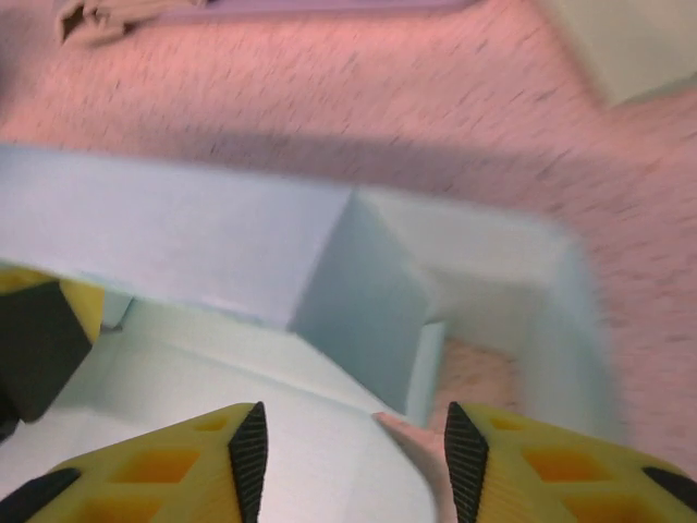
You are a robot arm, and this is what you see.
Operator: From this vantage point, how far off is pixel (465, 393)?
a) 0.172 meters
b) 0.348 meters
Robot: a
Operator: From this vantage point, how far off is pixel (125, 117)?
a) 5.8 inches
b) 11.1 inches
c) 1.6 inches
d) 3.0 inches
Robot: b
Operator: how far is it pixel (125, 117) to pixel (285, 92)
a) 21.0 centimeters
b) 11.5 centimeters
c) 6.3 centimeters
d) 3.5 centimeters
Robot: b
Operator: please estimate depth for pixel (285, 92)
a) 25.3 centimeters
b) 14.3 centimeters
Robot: a
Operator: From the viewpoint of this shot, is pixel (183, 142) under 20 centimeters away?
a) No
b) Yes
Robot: a
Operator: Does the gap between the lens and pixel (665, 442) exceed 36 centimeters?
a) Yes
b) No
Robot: b
